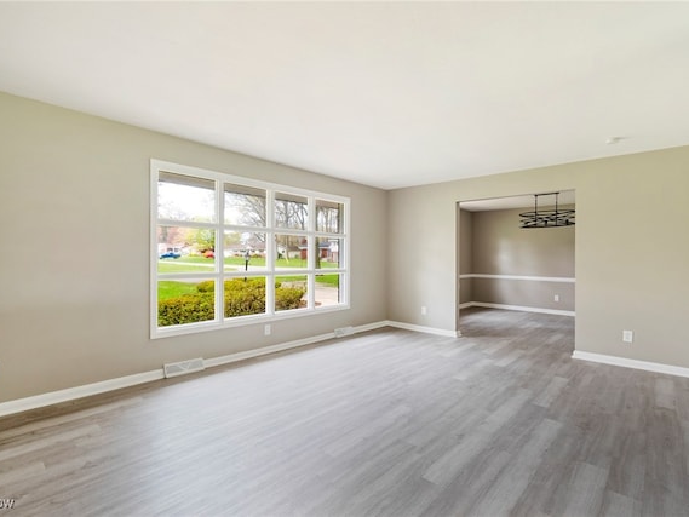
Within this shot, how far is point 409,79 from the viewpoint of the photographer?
2505 mm

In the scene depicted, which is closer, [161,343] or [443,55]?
[443,55]

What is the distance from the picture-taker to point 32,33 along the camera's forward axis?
1967mm

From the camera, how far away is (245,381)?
351 cm

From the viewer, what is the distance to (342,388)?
11.2ft

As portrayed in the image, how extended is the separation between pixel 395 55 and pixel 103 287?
3.25 m

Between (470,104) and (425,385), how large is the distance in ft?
8.87

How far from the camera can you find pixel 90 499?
178 centimetres

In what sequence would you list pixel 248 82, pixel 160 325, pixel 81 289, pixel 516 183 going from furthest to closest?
pixel 516 183, pixel 160 325, pixel 81 289, pixel 248 82

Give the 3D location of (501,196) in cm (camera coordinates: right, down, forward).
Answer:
(247, -97, 541)

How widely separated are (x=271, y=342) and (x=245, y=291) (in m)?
0.80

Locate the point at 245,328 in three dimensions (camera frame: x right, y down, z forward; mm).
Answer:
(-1298, 914, 4375)

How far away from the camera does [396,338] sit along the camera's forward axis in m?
5.53

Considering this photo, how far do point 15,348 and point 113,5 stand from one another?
277cm

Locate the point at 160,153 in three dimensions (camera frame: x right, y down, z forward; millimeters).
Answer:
(-1999, -1142, 3614)

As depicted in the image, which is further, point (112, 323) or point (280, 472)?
point (112, 323)

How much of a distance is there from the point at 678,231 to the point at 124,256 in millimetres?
6090

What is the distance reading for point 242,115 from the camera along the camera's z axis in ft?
10.3

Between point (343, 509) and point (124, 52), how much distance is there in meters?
3.01

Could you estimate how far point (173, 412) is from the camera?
2.81 meters

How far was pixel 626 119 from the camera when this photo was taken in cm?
324

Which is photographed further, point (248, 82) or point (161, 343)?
point (161, 343)

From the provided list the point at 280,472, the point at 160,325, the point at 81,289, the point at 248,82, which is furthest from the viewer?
the point at 160,325
